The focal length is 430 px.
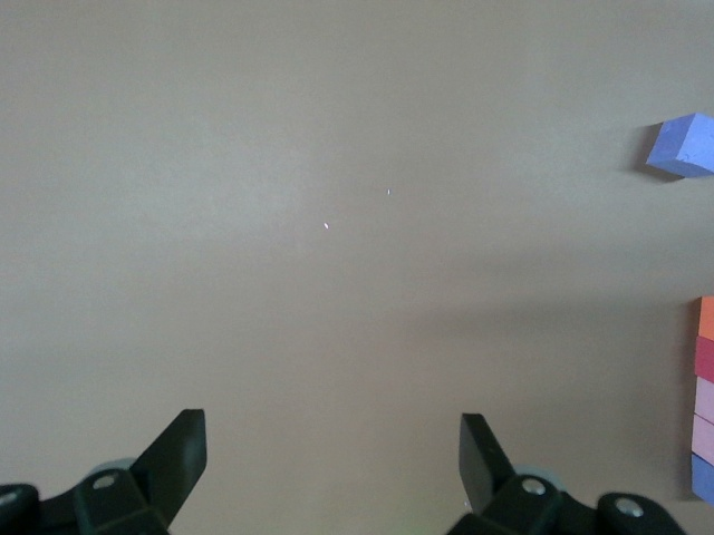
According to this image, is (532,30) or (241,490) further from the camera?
(241,490)

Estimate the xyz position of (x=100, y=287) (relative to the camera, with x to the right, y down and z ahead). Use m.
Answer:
(-0.383, 0.022, 0.633)

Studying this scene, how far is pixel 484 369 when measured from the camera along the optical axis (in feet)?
2.083

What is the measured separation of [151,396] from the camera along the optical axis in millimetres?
647

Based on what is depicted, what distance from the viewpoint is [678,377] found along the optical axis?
63.2 centimetres

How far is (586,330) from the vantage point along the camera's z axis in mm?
628

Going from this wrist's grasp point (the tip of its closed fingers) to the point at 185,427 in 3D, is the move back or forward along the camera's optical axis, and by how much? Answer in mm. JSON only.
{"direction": "back", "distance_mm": 28}

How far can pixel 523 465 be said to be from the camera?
647 millimetres

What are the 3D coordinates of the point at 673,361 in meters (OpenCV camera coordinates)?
(0.460, 0.131, 0.630)

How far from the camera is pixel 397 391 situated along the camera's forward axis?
64.0 centimetres

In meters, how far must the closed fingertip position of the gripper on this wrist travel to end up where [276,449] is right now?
0.542

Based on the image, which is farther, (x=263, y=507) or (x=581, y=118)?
(x=263, y=507)

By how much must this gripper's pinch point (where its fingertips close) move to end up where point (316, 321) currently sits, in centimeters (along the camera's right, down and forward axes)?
(-5.4, 1.0, 46.8)

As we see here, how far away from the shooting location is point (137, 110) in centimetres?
60.8

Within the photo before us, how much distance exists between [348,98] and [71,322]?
0.523 m

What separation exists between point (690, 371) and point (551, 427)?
0.714ft

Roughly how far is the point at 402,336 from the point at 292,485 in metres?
0.285

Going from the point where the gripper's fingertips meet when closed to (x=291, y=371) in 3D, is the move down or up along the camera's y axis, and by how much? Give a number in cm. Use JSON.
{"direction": "down", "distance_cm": 8.5}

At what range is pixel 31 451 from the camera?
657 mm

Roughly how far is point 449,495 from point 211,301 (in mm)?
461

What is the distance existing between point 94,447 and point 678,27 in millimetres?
1040

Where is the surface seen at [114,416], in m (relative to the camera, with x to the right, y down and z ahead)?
(-0.373, 0.218, 0.650)

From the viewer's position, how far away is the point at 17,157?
61.6 centimetres

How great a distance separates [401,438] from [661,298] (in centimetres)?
43.2
